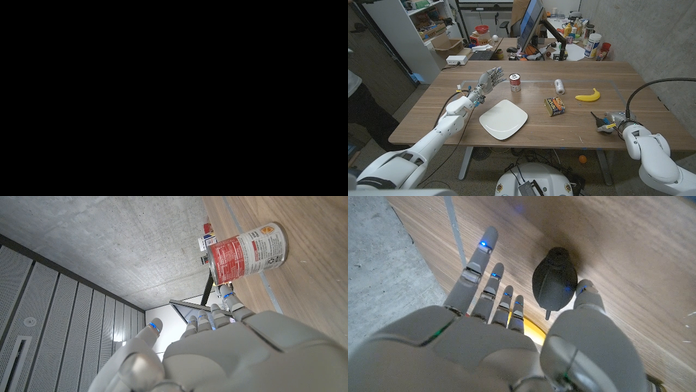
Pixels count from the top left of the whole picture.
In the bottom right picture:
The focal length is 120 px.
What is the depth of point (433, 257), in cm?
38.4
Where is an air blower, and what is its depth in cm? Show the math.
Pixel: (554, 282)
Endpoints: (543, 259), (567, 304)
Apparent span = √((567 - 543)² + (304 - 259)²) = 51 px
True span ≈ 5.6 cm
Distance from the camera = focal length × true span / apparent span = 120 × 5.6 / 51 = 13.2 cm
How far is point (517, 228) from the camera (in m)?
0.155
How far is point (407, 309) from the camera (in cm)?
51.7
